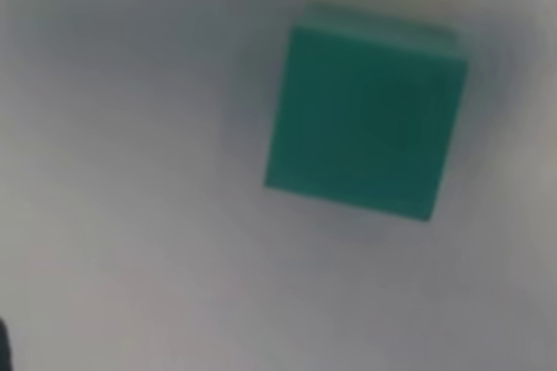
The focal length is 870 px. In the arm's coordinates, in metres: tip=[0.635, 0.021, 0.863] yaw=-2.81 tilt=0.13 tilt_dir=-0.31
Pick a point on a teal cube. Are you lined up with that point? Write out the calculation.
Teal cube: pixel (373, 83)
Going straight down, the gripper lands at: (362, 145)
Offset right in the image ≈ 0.003 m
Offset up in the image ≈ 0.015 m
Image right, in the arm's axes = (cos(yaw), sin(yaw)) = (cos(-2.81), sin(-2.81)) = (-0.946, -0.326)
Image up, in the arm's axes = (-sin(yaw), cos(yaw)) = (0.326, -0.946)
Move = offset right × image right + offset up × image up = 0.003 × (-0.946, -0.326) + 0.015 × (0.326, -0.946) = (0.002, -0.015) m
Goal = tip + move = (0.635, 0.021) + (0.002, -0.015) = (0.637, 0.006) m
Distance to move = √(0.002² + (-0.015)²) = 0.015 m
Lined up (within 0.02 m)? 0.015 < 0.02, so yes
